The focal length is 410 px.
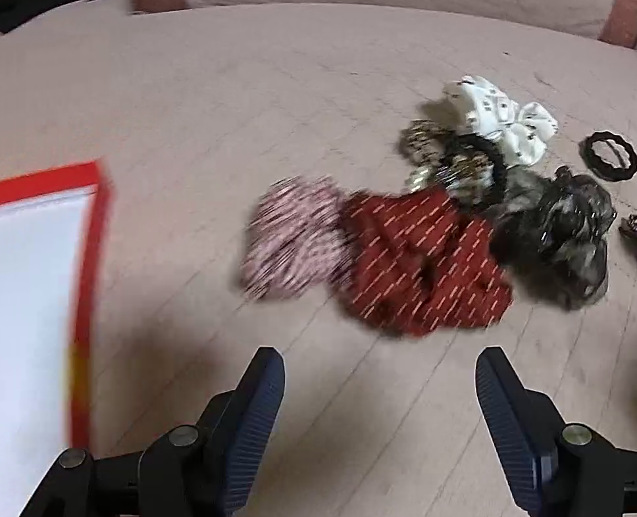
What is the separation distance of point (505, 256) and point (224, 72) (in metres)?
0.286

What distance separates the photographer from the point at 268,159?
0.278 metres

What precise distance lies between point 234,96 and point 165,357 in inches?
8.61

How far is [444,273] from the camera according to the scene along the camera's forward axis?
19.3 centimetres

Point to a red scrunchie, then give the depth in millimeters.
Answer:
(424, 265), 198 millimeters

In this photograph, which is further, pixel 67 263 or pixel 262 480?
pixel 67 263

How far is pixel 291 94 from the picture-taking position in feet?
1.047

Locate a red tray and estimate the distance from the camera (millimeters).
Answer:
(85, 271), 204 millimeters

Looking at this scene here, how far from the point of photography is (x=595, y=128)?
315mm

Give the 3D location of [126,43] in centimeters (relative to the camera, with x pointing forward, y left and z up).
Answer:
(38.0, 23.0, 24.0)

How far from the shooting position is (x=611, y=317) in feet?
0.702

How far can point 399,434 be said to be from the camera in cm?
18.3

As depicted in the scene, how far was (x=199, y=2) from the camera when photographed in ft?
1.461

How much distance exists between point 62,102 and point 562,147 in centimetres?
47.4

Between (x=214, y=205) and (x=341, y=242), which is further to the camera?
(x=214, y=205)

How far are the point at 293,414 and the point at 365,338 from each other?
0.183 feet

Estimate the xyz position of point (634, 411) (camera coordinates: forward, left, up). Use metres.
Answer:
(0.178, -0.187, -0.097)

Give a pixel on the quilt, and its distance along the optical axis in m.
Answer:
(319, 87), 0.324 m

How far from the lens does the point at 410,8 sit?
459 millimetres

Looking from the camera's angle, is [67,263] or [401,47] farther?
[401,47]
